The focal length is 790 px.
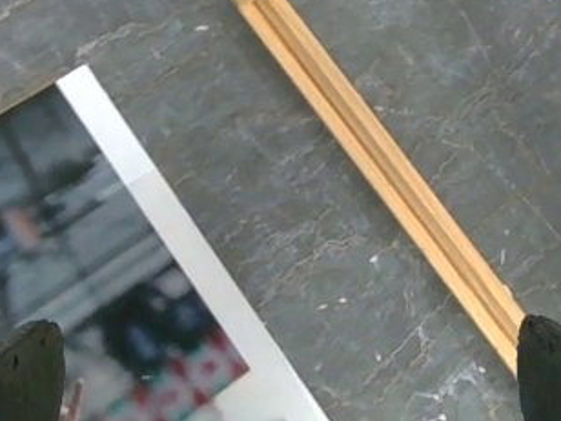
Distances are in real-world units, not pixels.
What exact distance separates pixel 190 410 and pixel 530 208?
202mm

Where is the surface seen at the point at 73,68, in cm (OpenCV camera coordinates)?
(-10.1, -6.9, 38.8)

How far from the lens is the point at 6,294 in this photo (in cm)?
35.7

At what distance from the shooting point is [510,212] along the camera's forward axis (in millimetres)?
407

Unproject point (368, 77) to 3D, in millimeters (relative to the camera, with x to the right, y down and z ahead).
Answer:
(46, -69, 411)

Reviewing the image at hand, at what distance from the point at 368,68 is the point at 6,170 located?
18.7 centimetres

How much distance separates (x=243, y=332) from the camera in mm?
368

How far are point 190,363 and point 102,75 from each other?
0.480ft

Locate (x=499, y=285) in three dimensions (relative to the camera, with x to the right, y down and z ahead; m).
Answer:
(0.112, 0.038, 0.397)

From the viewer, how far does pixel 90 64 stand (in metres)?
0.390

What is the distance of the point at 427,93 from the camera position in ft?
1.358

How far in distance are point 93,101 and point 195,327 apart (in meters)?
0.119

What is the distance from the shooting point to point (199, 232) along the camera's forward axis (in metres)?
0.376

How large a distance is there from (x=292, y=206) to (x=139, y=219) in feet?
0.245

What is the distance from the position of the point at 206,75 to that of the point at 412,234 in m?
0.130

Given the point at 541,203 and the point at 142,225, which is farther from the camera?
the point at 541,203

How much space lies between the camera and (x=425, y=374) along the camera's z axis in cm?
38.3

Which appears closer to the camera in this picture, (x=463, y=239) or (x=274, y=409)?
(x=274, y=409)

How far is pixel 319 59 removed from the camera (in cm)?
39.6

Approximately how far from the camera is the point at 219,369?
0.364 metres
